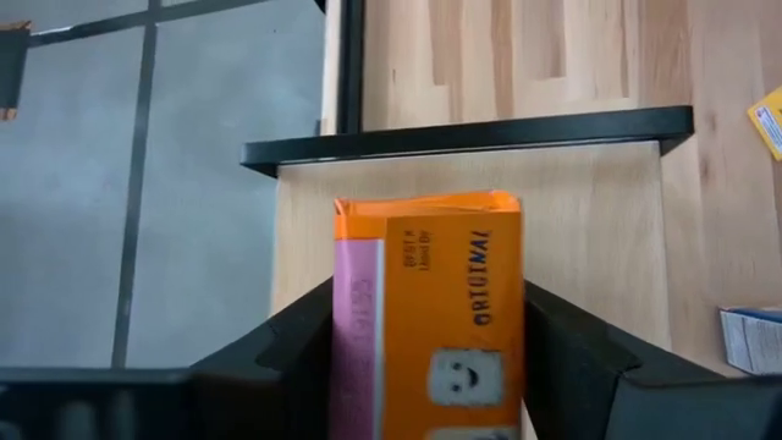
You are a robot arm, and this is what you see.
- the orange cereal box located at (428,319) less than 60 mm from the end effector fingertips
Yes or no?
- yes
